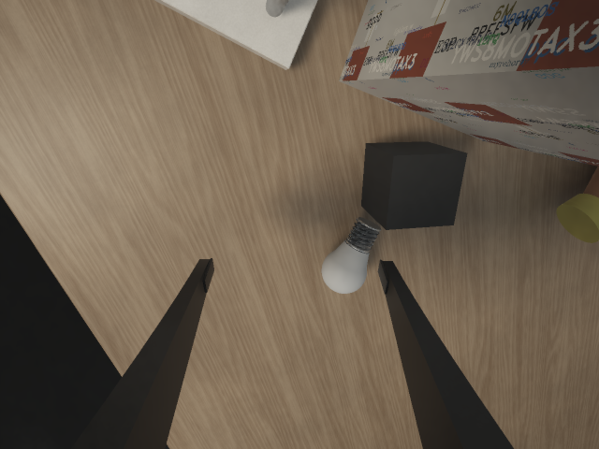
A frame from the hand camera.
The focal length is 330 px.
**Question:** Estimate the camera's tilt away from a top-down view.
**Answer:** 24 deg.

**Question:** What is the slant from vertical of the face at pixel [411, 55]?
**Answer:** 0 deg.

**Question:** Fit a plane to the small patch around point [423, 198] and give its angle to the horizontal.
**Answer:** 0 deg.

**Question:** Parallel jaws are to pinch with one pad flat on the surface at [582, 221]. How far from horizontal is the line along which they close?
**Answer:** 0 deg.

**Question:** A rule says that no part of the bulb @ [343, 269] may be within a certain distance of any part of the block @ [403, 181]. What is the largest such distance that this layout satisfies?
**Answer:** 5 millimeters.

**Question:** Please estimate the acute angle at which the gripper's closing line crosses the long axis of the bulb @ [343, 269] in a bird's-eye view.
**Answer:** 66 deg.

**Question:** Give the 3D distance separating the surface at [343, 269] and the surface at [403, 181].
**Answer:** 64 millimeters.

